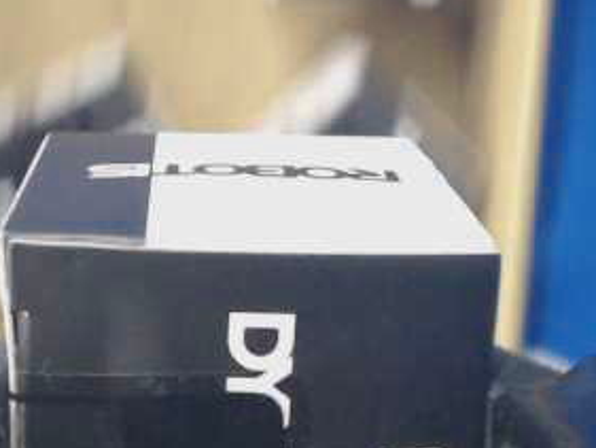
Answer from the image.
Input: How far does the camera sit from the box @ (249,347)? Round it.
Output: 12 centimeters
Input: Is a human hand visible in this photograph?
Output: No, there is no human hand visible in the photograph.
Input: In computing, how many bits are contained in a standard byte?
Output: Eight bits
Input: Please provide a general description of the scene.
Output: A box with dark and white surfaces stands in the foreground, with printed lettering on its top and front faces. The background is heavily blurred, showing beige areas with dark and white shapes, and a vertical blue area along the right side.
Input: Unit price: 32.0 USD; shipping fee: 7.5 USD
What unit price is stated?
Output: 32.0 USD
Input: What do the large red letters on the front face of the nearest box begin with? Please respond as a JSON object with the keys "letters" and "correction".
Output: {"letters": "DY", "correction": "The large letters on the front face are white, not red."}
